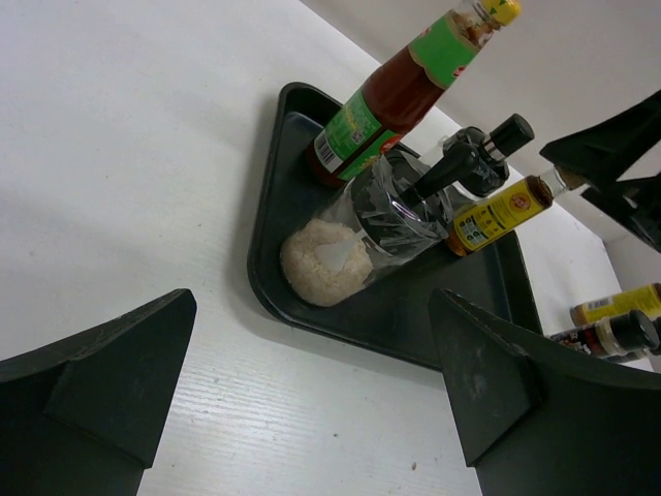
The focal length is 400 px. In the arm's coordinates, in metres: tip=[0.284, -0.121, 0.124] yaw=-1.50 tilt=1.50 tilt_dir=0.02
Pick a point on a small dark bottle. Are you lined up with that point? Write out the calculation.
Small dark bottle: pixel (611, 334)
Where the gripper would land if it went straight down: (194, 376)
Gap right in the picture ≈ 0.383 m
Gap up in the picture ≈ 0.090 m
Picture right, in the arm's axes = (cos(yaw), sin(yaw)) = (cos(-1.50), sin(-1.50)) = (0.071, -0.997)
Picture up, in the arm's axes = (-sin(yaw), cos(yaw)) = (0.997, 0.071)
Move = gap right × picture right + gap up × picture up = 0.383 × (0.071, -0.997) + 0.090 × (0.997, 0.071) = (0.117, -0.375) m
New position = tip + move = (0.284, -0.121) + (0.117, -0.375) = (0.401, -0.496) m
Distance to move = √(0.117² + (-0.375)²) = 0.393 m
Lined up (within 0.02 m)? 0.393 ≥ 0.02, so no
